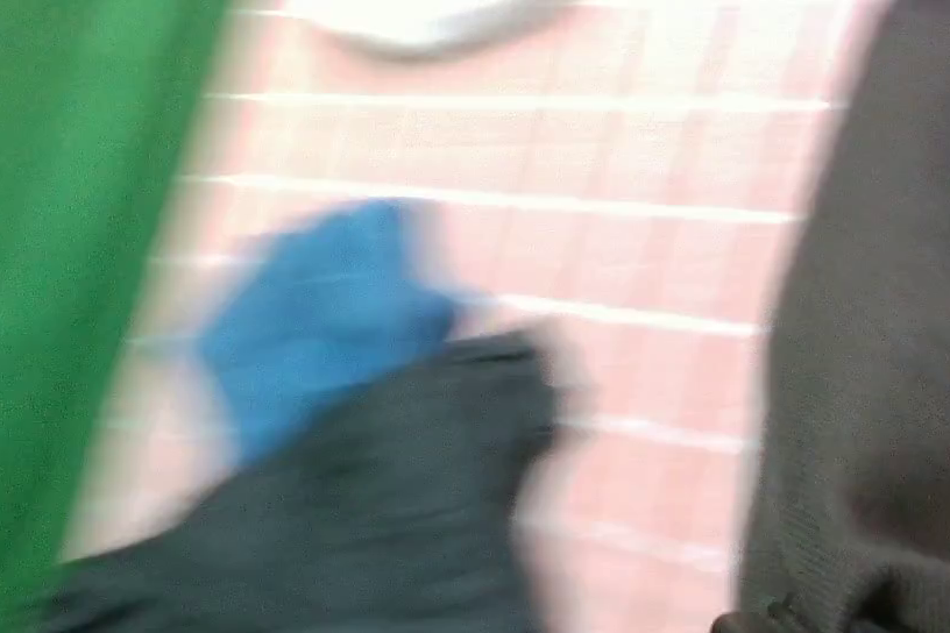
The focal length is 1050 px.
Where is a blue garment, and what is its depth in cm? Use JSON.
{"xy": [325, 315], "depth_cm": 49.7}
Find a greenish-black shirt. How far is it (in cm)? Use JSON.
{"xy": [357, 582], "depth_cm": 46.5}
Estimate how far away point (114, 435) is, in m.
0.592
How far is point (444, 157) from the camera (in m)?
0.511
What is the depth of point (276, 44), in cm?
56.9
